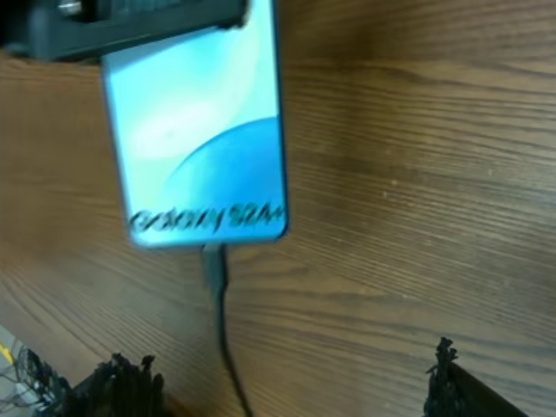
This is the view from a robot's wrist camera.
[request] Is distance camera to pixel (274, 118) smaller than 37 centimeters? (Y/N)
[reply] Y
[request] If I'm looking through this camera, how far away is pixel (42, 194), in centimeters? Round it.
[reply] Pixel (42, 194) sits about 66 centimeters away.
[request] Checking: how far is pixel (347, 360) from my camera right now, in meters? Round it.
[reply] Depth: 0.35 meters.
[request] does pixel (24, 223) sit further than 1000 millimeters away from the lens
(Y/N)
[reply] N
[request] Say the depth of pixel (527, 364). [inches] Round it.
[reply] Close to 11 inches.
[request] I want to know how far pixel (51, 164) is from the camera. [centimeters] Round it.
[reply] Close to 64 centimeters.
